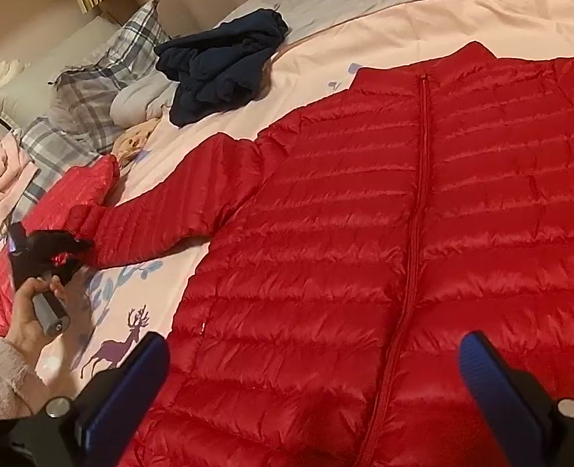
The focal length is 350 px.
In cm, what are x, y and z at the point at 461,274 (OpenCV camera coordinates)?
(10.6, 2.5, 19.6)

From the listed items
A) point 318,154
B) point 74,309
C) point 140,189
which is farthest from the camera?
point 140,189

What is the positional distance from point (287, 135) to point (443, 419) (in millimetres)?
358

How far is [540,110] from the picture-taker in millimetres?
243

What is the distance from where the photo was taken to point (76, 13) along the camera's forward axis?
1246 mm

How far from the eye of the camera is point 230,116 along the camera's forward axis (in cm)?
66.7

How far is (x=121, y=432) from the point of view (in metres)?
0.074

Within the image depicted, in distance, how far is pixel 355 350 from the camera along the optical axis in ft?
0.644

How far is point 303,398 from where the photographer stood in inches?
7.41

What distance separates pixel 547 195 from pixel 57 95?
1095 millimetres

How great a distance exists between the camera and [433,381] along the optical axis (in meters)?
0.159

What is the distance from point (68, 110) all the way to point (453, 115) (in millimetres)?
997

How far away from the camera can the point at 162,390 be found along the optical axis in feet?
0.854

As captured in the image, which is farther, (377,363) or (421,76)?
(421,76)

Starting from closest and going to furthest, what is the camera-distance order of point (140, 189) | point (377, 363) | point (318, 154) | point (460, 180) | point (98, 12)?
point (377, 363)
point (460, 180)
point (318, 154)
point (140, 189)
point (98, 12)

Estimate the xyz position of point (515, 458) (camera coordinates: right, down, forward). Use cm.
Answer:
(5.5, 5.7, 6.1)

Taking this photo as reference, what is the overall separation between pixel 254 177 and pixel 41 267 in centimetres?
34.4

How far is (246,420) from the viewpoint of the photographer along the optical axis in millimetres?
196

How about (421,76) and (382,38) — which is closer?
(421,76)

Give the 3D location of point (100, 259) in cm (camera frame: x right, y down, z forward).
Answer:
(-29.9, 4.1, 50.8)

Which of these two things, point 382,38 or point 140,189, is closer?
point 382,38

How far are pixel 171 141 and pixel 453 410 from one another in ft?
2.388

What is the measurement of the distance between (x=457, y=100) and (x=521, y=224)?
18.5cm
